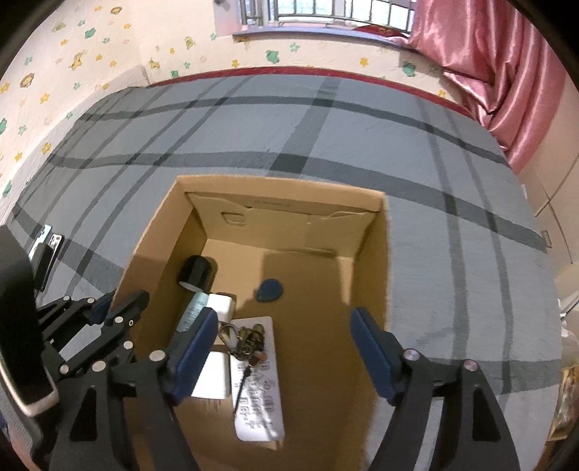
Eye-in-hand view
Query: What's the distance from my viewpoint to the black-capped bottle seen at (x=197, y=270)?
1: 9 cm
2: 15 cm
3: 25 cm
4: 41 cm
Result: 3: 25 cm
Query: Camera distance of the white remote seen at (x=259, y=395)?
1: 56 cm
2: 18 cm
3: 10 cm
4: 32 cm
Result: 2: 18 cm
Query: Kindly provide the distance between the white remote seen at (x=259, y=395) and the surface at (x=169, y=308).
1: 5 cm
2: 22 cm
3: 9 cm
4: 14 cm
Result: 4: 14 cm
